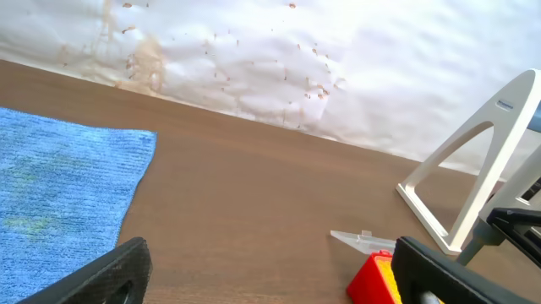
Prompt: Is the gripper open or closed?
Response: The gripper is open, with its two fingers well apart.

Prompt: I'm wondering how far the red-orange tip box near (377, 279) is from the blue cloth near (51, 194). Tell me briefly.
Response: Best guess: 13.5 inches.

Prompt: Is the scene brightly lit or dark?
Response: Brightly lit

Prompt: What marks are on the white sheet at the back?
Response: Brown stains and spots

